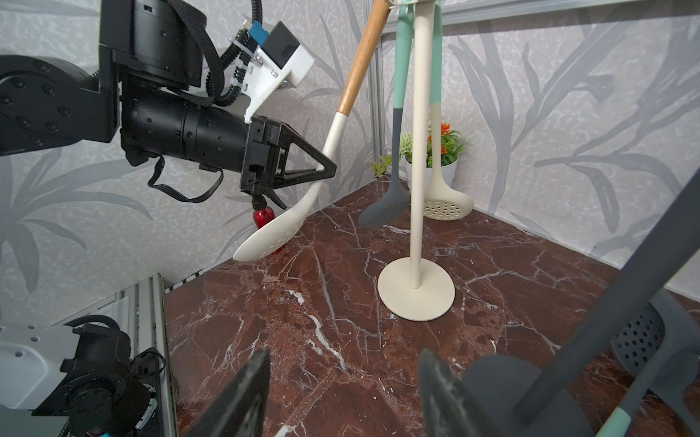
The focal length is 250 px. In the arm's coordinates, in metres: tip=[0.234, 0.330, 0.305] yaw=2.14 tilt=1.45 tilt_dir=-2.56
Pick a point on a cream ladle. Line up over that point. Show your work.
Cream ladle: at (447, 204)
Where the gripper would land: below the image
Offset right in the image ≈ 0.144 m
Offset up in the image ≈ 0.277 m
Image right, in the arm's axes = (cos(yaw), sin(yaw)) = (cos(2.14), sin(2.14)) = (-0.539, 0.842)
Image up, in the arm's axes = (-sin(yaw), cos(yaw)) = (-0.842, -0.539)
Move = offset right × image right + offset up × image up = 0.144 × (-0.539, 0.842) + 0.277 × (-0.842, -0.539) = (-0.311, -0.028) m
Goal = tip + move = (0.234, 0.330) + (-0.311, -0.028) = (-0.077, 0.302) m
Length of the move = √((-0.311)² + (-0.028)²) = 0.312 m
Already lined up (within 0.02 m)? 0.312 ≥ 0.02, so no
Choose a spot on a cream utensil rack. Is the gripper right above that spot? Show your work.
Cream utensil rack: at (418, 152)
Where the gripper would land: below the image
Offset right in the image ≈ 0.095 m
Offset up in the image ≈ 0.265 m
Image right, in the arm's axes = (cos(yaw), sin(yaw)) = (cos(2.14), sin(2.14)) = (-0.539, 0.842)
Image up, in the arm's axes = (-sin(yaw), cos(yaw)) = (-0.842, -0.539)
Move = offset right × image right + offset up × image up = 0.095 × (-0.539, 0.842) + 0.265 × (-0.842, -0.539) = (-0.274, -0.063) m
Goal = tip + move = (0.234, 0.330) + (-0.274, -0.063) = (-0.040, 0.267) m
Length of the move = √((-0.274)² + (-0.063)²) = 0.281 m
Lined up (within 0.02 m)? 0.281 ≥ 0.02, so no
